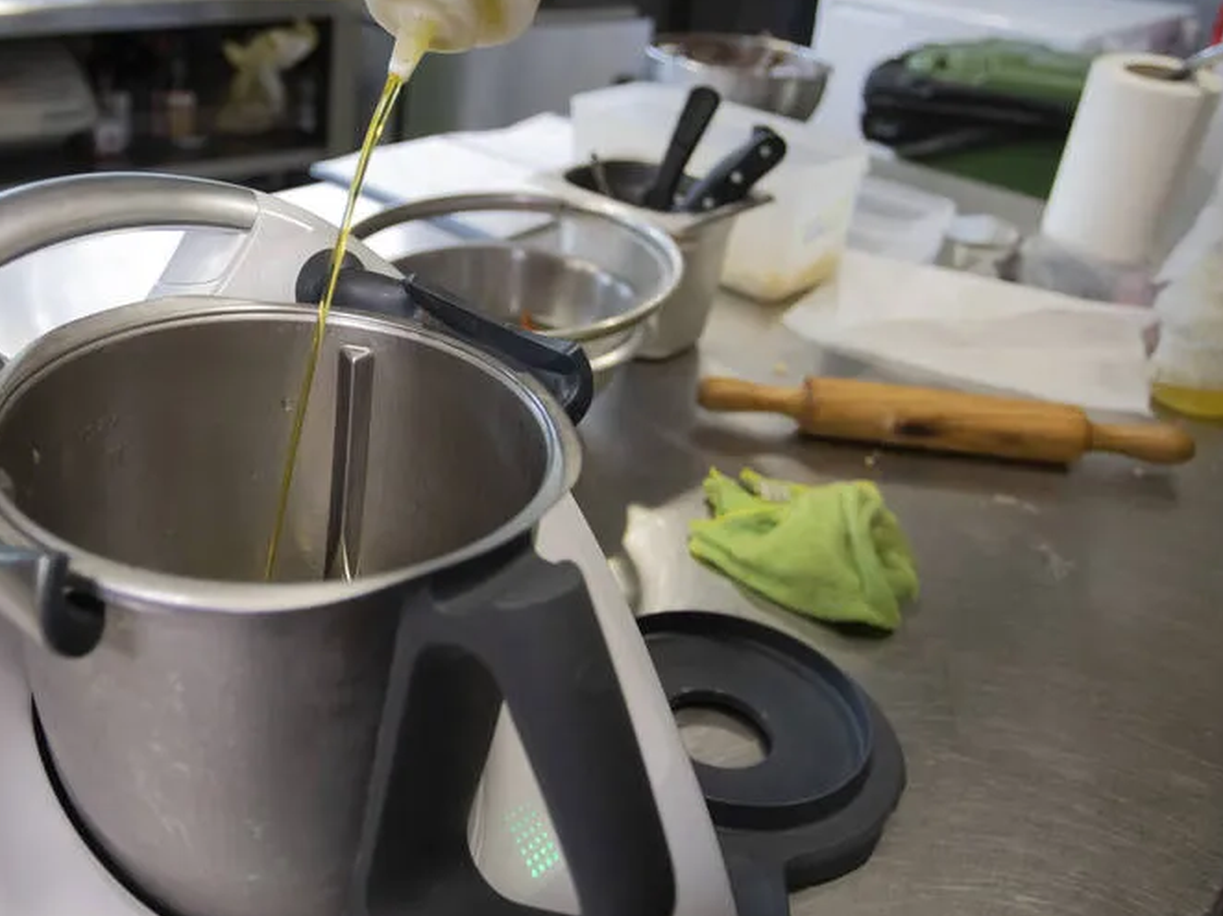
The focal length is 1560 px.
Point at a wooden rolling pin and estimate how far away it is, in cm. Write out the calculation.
Position in the image: (948, 421)
Endpoints: (699, 396), (1190, 449)
Apparent size = sqrt((1190 - 699)**2 + (449 - 396)**2) = 494 px
Actual size ~ 32.9 cm
Depth = focal length * actual size / apparent size = 1560 * 32.9 / 494 = 103.9 cm
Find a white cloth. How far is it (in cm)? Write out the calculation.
Position in the image: (983, 331)
Endpoints: (800, 301), (1146, 366)
Apparent size = sqrt((1146 - 800)**2 + (366 - 301)**2) = 352 px
Actual size ~ 26.4 cm
Depth = focal length * actual size / apparent size = 1560 * 26.4 / 352 = 117.0 cm
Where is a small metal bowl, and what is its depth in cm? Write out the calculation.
Position in the image: (549, 268)
Endpoints: (364, 220), (667, 300)
Apparent size = sqrt((667 - 364)**2 + (300 - 220)**2) = 313 px
Actual size ~ 21.2 cm
Depth = focal length * actual size / apparent size = 1560 * 21.2 / 313 = 105.7 cm
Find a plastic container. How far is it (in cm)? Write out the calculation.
Position in the image: (795, 183)
Endpoints: (584, 93), (845, 241)
Apparent size = sqrt((845 - 584)**2 + (241 - 93)**2) = 300 px
Actual size ~ 23.6 cm
Depth = focal length * actual size / apparent size = 1560 * 23.6 / 300 = 122.7 cm
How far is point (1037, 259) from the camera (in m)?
1.356
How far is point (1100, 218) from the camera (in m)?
1.327
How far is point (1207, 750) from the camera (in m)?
0.822
